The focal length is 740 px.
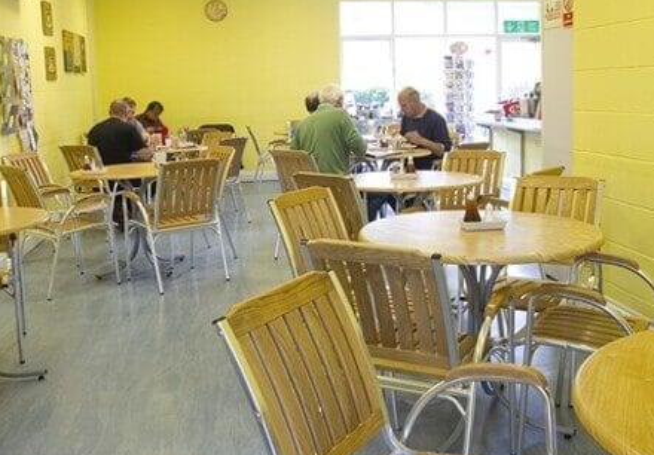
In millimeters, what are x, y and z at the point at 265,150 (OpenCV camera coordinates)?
(-923, -1159, 11168)

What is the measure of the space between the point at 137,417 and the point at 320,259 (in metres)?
1.45

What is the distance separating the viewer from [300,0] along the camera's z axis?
1106cm

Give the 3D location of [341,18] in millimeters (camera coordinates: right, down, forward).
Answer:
(219, -3232, 11279)

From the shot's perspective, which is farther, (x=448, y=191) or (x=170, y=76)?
(x=170, y=76)

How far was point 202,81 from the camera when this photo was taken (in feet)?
36.3

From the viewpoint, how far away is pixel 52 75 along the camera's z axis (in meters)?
8.10

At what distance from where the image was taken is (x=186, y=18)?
35.7ft

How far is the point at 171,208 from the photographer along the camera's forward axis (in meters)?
5.03

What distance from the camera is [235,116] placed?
36.8 ft

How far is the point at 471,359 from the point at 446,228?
0.67 m

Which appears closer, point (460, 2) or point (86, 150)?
point (86, 150)

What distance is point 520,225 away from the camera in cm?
286

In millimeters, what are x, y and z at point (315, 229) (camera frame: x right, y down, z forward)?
(-42, 7, 2890)

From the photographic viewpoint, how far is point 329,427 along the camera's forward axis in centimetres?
154

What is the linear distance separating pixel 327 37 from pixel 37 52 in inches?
191

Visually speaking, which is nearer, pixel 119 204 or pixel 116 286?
pixel 116 286

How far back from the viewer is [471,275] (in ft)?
9.11

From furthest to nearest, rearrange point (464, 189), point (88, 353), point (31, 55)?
point (31, 55)
point (464, 189)
point (88, 353)

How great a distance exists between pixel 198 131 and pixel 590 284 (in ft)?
22.7

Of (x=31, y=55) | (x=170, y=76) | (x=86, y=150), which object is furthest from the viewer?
(x=170, y=76)

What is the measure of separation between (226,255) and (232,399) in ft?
9.68

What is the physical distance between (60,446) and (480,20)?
10369mm
